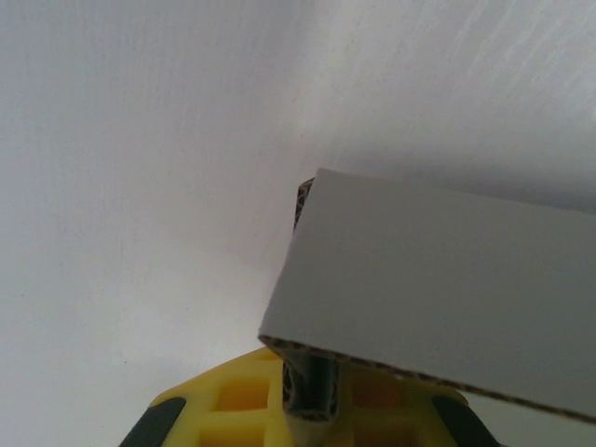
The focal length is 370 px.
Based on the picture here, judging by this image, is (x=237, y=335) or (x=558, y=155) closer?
(x=558, y=155)

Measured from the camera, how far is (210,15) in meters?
0.081

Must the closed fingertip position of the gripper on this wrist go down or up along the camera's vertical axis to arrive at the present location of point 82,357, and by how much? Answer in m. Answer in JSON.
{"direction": "down", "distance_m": 0.032}

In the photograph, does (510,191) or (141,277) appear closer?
(510,191)

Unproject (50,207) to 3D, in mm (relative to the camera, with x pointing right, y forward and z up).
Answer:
(-89, 131, 6)

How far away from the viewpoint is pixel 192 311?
134mm

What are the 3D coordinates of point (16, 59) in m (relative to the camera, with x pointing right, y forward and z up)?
(-0.080, 0.104, 0.047)

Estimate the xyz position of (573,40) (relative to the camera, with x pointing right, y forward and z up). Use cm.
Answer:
(4.8, 6.3, 3.2)

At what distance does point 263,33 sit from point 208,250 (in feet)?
0.214

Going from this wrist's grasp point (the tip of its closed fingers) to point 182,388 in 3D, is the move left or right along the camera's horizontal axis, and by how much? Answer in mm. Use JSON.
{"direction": "left", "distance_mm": 23}

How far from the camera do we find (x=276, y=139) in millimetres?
90

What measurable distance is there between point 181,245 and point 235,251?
0.020 metres

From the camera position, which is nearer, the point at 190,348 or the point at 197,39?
the point at 197,39

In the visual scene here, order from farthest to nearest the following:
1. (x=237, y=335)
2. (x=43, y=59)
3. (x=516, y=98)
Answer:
1. (x=237, y=335)
2. (x=43, y=59)
3. (x=516, y=98)

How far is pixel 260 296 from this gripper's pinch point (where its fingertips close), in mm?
31

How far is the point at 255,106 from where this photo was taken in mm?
88

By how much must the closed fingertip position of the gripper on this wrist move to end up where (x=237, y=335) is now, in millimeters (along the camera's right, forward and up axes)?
(-23, 39, -6)

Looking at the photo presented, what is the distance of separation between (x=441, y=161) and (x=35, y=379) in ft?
0.836

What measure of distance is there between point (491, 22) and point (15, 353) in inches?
10.41

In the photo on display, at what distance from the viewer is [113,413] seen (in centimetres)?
20.3

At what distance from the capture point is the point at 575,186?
73 millimetres

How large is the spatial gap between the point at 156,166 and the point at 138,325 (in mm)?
78

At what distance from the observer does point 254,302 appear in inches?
4.76

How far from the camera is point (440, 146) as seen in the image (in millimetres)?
78

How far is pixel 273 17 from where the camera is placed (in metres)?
0.077

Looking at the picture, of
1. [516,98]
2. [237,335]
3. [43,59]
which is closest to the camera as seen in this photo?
[516,98]
